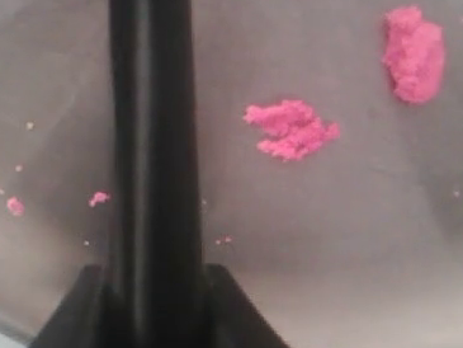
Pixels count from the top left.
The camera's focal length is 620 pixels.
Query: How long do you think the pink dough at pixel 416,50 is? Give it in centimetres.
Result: 2.1 cm.
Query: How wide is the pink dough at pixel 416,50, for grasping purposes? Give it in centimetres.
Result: 1.3 cm.
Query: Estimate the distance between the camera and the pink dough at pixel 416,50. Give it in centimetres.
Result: 14.0 cm.
